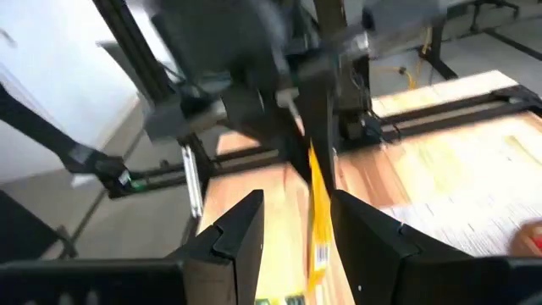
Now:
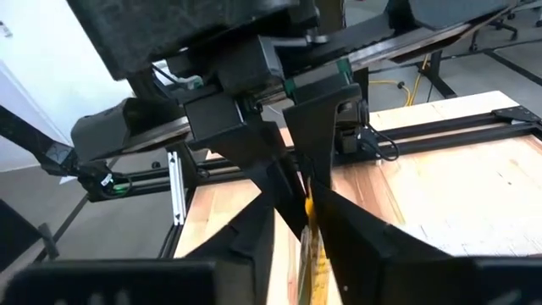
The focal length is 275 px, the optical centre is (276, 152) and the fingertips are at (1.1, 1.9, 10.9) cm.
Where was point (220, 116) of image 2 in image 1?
[248, 105]
